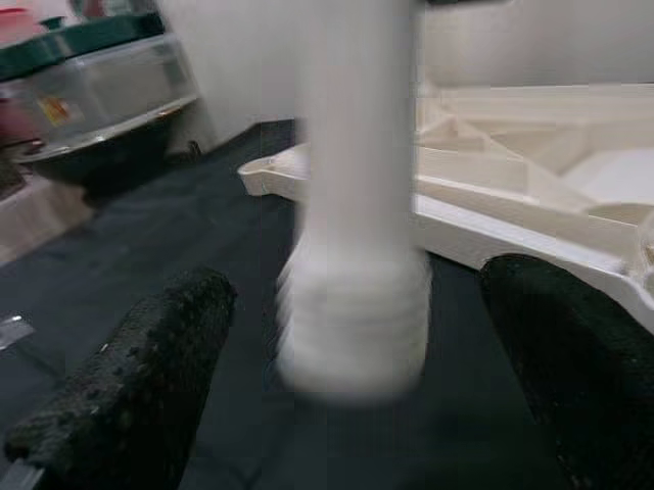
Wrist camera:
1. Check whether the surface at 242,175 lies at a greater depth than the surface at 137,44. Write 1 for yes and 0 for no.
0
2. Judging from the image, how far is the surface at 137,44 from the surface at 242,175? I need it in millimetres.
524 mm
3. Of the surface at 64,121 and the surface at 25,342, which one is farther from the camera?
the surface at 64,121
